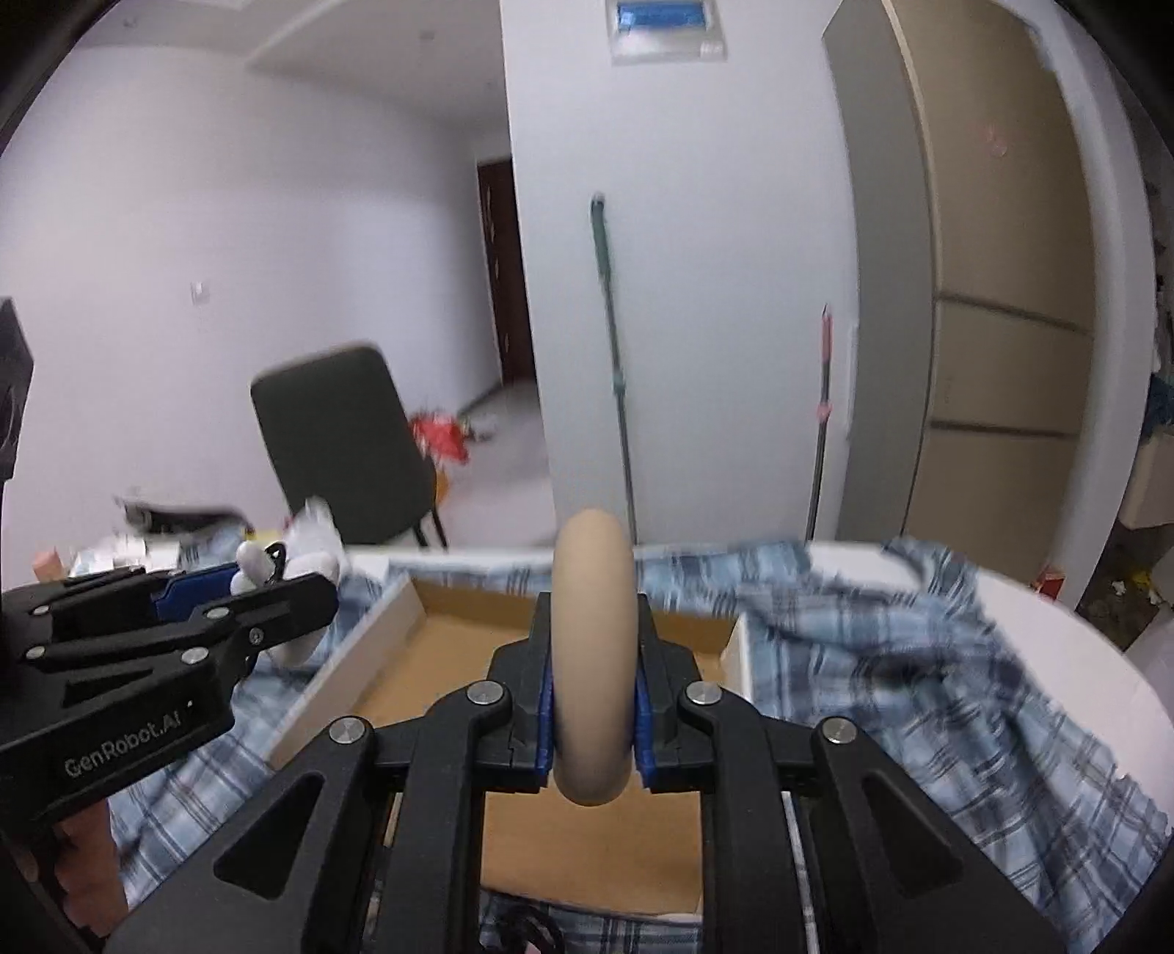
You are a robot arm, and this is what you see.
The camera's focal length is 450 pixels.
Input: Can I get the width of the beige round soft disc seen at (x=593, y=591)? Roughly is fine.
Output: 16 millimetres
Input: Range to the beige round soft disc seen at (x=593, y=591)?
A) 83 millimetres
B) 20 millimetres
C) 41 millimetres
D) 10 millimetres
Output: A
